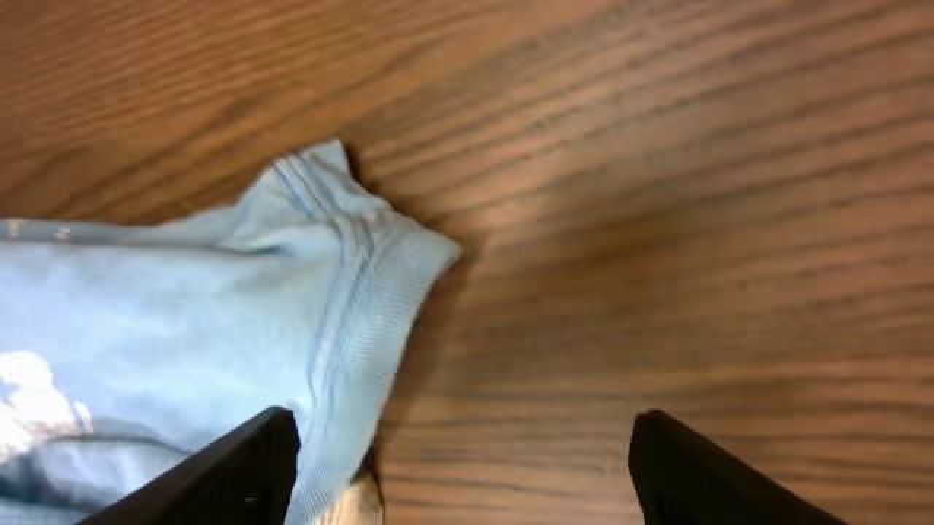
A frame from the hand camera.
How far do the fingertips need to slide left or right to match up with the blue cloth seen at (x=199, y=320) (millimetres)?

93 left

